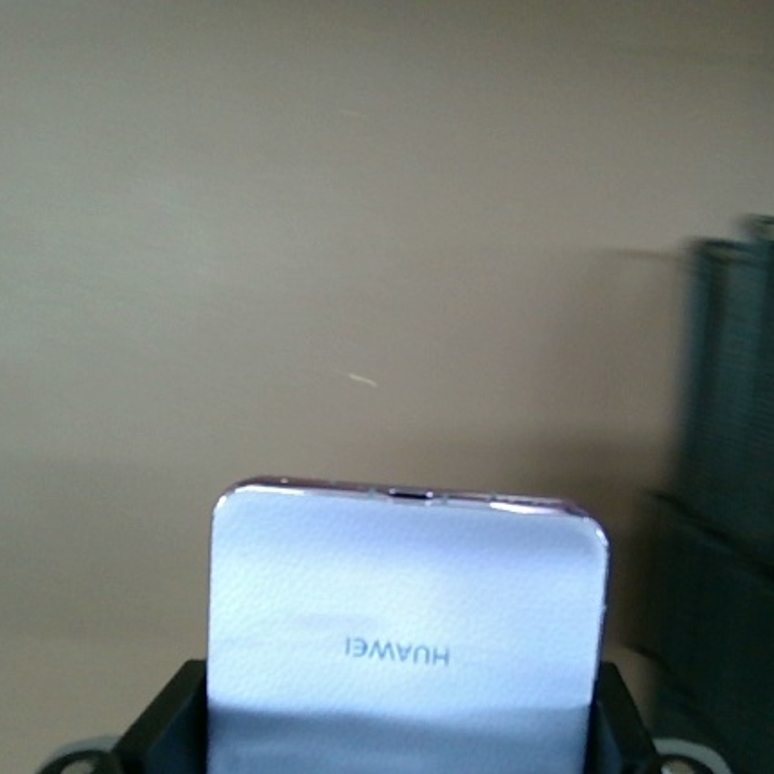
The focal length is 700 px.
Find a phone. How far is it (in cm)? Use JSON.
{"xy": [408, 665], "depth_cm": 13.0}
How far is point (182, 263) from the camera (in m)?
0.352
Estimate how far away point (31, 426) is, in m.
0.358
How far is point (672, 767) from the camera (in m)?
0.109
